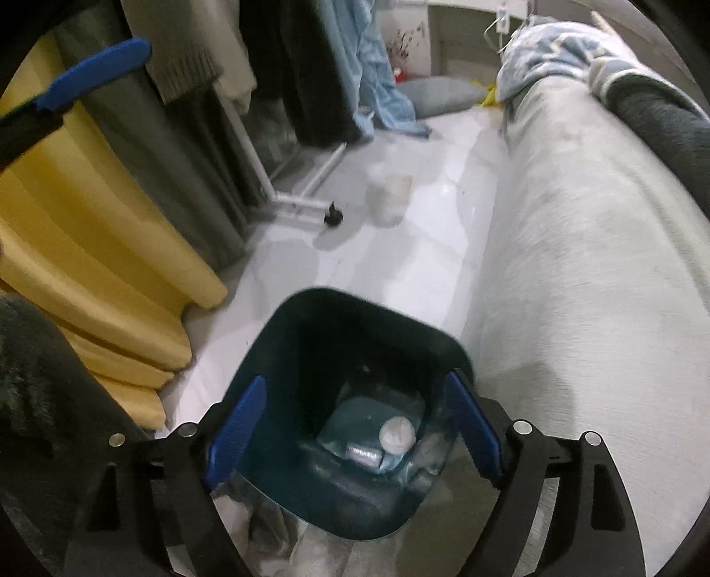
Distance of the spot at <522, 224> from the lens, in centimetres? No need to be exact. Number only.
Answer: 23
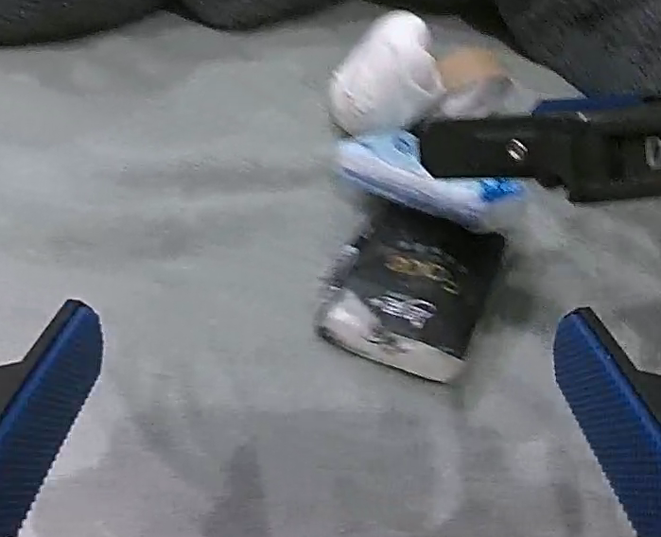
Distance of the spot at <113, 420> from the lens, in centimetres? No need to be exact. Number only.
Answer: 18
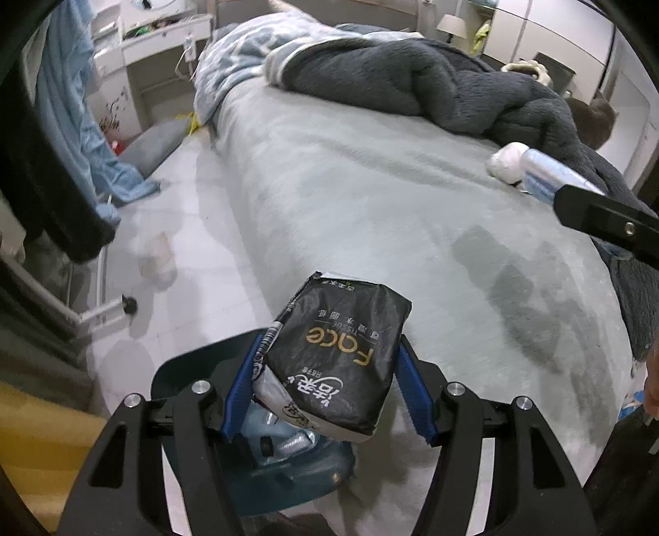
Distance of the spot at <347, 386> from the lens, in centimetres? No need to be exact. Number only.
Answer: 9
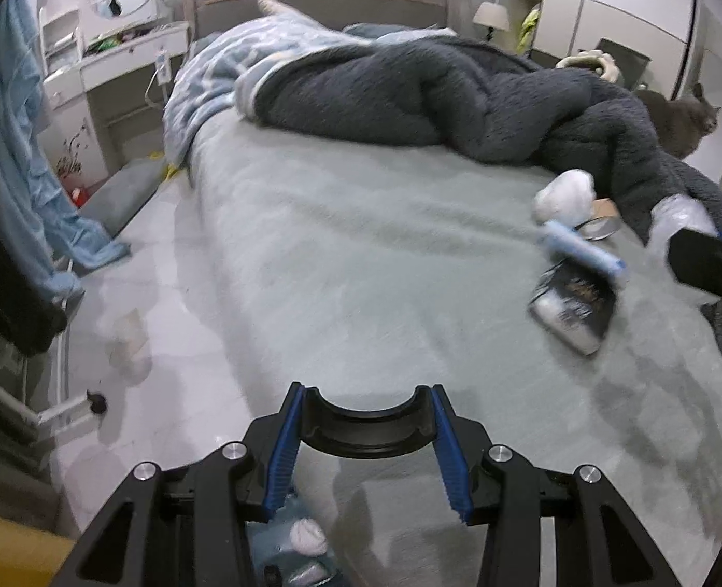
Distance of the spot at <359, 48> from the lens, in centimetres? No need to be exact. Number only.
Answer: 33
